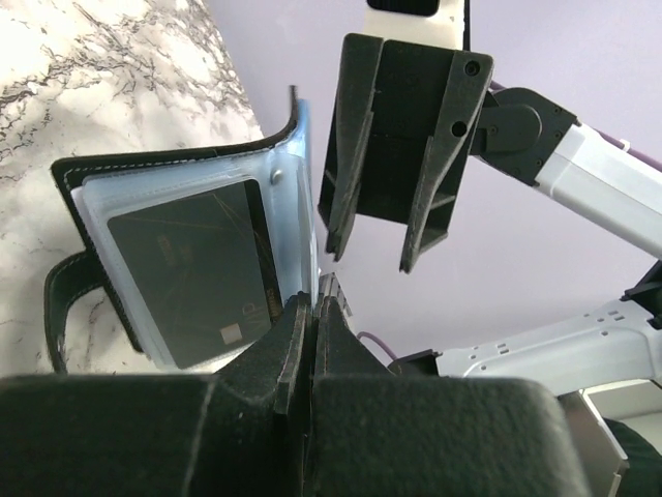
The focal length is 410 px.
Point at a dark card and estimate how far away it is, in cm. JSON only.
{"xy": [197, 253], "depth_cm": 16.0}
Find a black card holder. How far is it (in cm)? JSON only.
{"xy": [79, 274], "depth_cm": 19.8}
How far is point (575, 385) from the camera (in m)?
0.36
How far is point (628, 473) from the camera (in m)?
0.67
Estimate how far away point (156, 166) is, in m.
0.14
